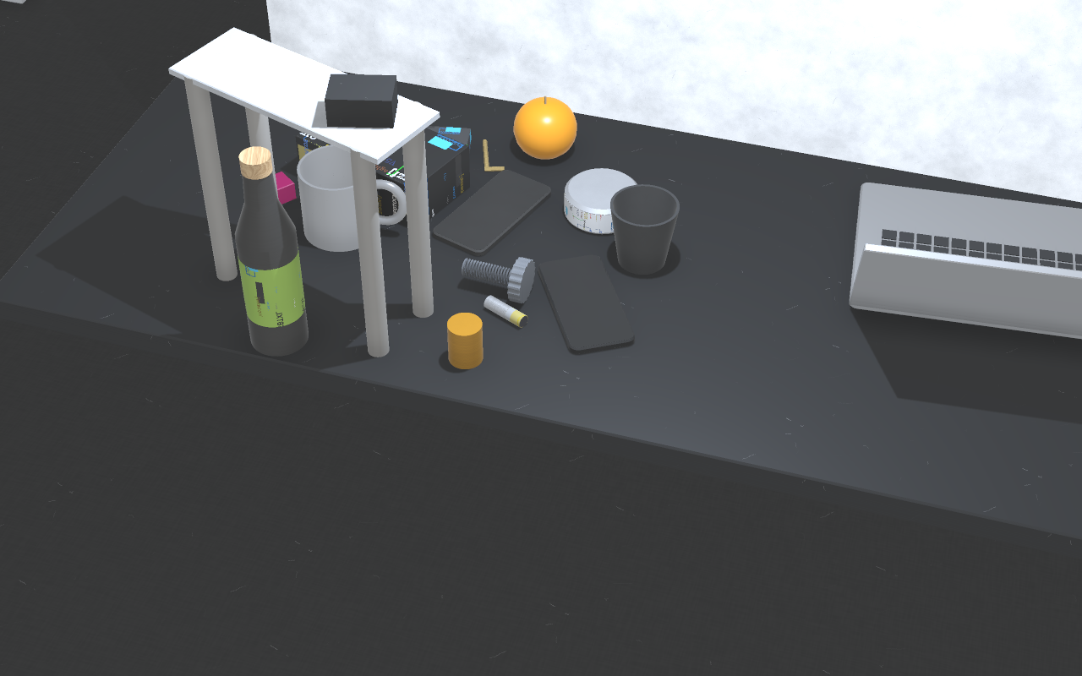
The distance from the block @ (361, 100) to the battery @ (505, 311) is 1.0 feet.
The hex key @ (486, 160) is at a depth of 6.3 feet.
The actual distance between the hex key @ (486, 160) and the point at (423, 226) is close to 1.0 feet.
